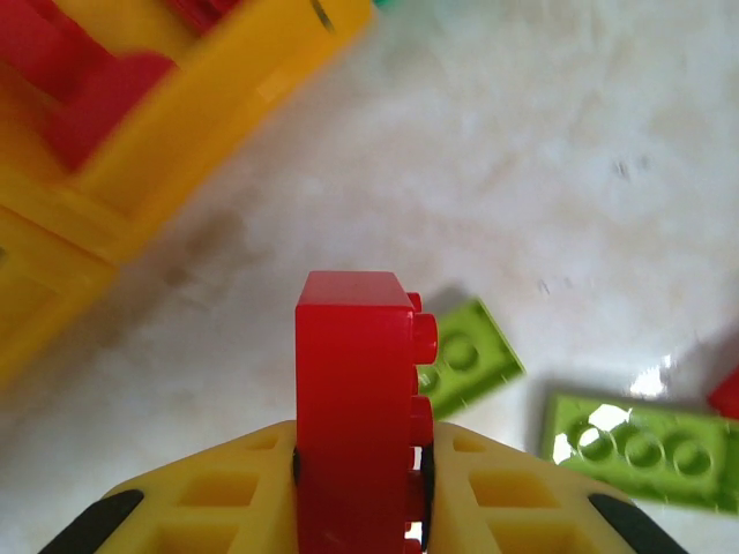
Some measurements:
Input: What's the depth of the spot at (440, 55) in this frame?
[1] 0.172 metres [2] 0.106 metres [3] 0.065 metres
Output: 1
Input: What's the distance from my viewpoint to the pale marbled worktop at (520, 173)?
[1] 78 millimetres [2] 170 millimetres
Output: 2
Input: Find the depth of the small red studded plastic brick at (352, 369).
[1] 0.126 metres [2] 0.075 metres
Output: 2
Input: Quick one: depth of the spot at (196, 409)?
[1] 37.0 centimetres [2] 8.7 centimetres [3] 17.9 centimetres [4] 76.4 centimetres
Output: 3
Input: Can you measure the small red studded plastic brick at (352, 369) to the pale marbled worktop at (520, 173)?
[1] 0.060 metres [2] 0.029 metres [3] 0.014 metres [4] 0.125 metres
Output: 4
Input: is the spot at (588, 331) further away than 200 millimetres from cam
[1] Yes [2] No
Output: 2
